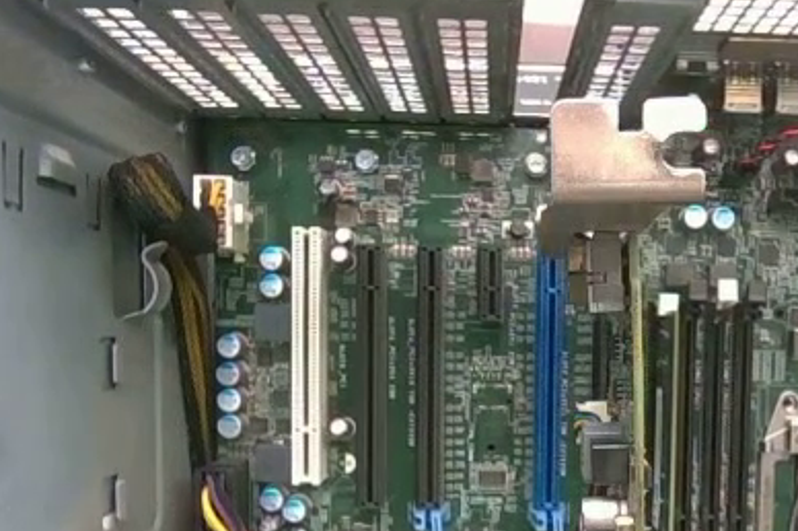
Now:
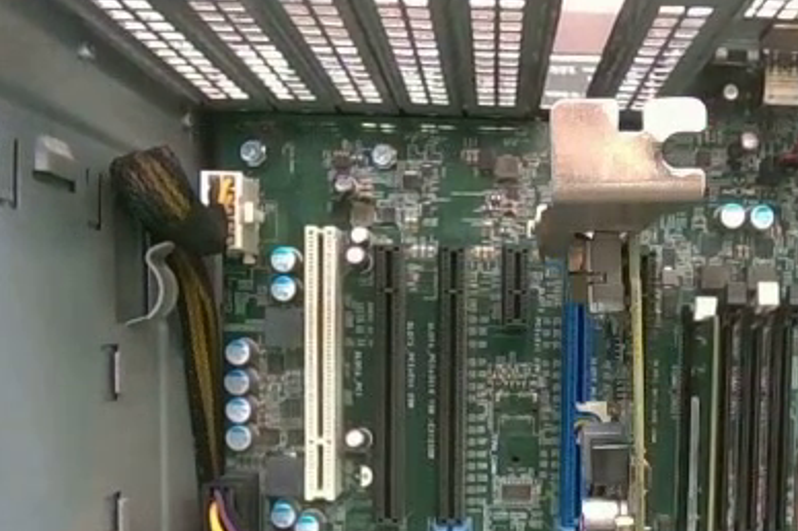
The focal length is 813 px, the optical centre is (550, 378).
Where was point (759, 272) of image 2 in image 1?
[721, 270]
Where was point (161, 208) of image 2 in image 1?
[155, 211]
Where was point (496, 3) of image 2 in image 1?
[461, 23]
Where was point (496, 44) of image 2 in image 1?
[465, 58]
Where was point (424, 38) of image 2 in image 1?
[398, 53]
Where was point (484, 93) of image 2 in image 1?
[459, 102]
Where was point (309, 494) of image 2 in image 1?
[296, 480]
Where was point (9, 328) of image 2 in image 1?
[15, 320]
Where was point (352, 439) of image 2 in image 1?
[336, 427]
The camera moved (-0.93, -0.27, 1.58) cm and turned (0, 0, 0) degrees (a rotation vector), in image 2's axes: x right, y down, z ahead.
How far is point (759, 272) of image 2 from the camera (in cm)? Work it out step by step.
In image 1: (721, 270)
Lens distortion: small
Corrected for the turn = (721, 270) rotated by (0, 0, 0) degrees = (721, 270)
Parallax in x = 721 − 759 = -38 px
Pixels from centre = 721 − 550 = 171 px
Depth = (focal length × move right − pixels from centre × move ahead) / parallax = (813 × (-0.93) − 171 × 1.58) / (-38) = (-756.09 − 270.18) / (-38) = -1026.27 / (-38) = 27.0 cm
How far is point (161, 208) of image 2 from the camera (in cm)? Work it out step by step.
In image 1: (155, 211)
Lens distortion: small
Corrected for the turn = (155, 211) rotated by (0, 0, 0) degrees = (155, 211)
Parallax in x = 155 − 161 = -6 px, too small to triangulate
Estimated depth ≈ 19.4 cm
